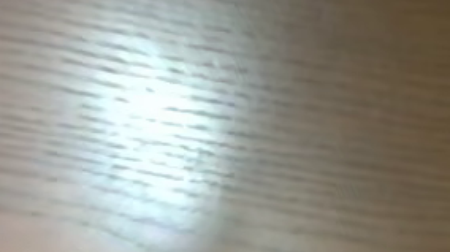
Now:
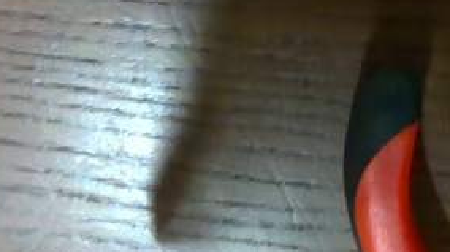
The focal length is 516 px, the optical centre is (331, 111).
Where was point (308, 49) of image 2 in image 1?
out of view
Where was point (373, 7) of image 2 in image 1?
out of view
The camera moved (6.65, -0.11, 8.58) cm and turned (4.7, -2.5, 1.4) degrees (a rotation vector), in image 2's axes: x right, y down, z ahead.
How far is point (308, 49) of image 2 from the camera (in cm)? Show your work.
In image 1: out of view, so can't triangulate
Estimated depth ≈ 9.1 cm
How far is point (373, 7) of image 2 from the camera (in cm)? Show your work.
In image 1: out of view, so can't triangulate
Estimated depth ≈ 8.7 cm
